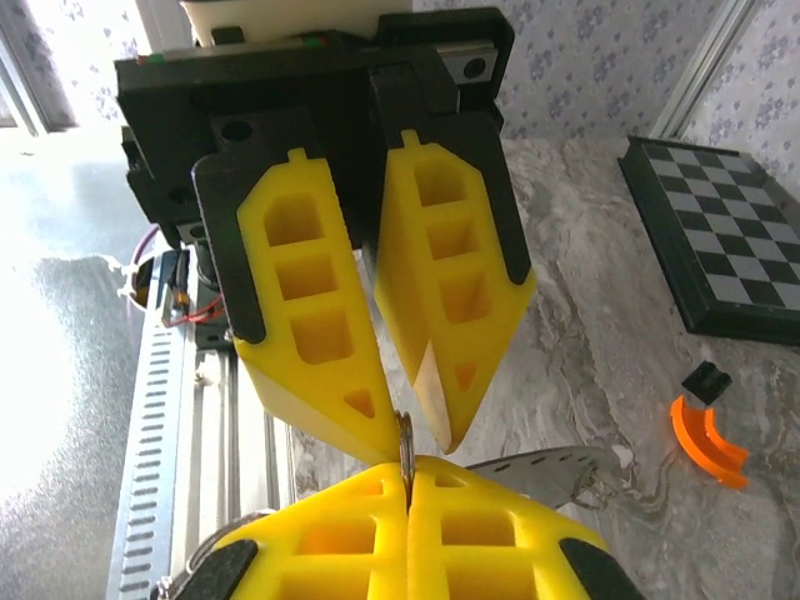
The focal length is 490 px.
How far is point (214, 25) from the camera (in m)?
0.127
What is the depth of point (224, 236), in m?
0.094
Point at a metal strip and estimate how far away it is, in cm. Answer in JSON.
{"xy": [143, 534], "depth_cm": 35.6}
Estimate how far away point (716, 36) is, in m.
0.776
